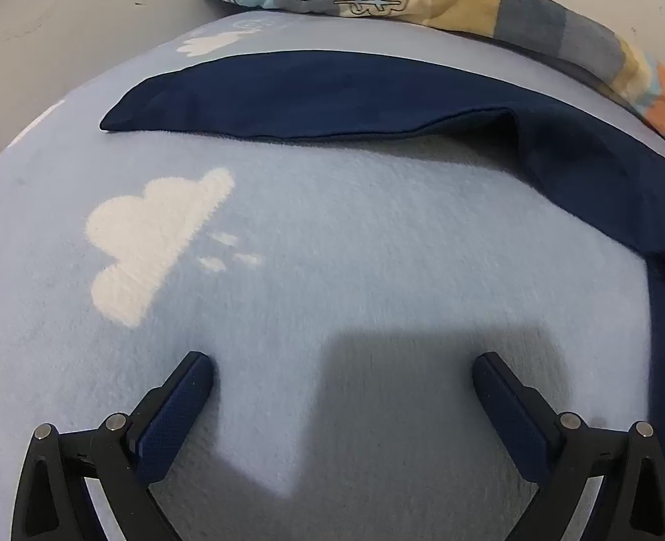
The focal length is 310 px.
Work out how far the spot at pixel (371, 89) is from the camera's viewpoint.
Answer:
About 0.182 m.
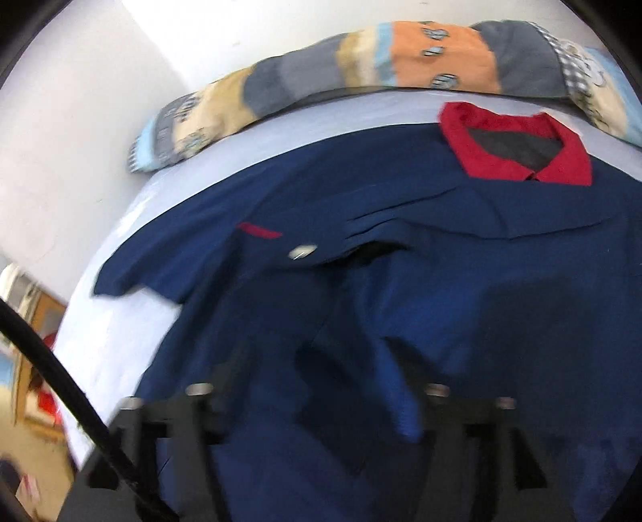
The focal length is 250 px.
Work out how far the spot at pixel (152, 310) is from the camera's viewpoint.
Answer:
About 0.238 m.
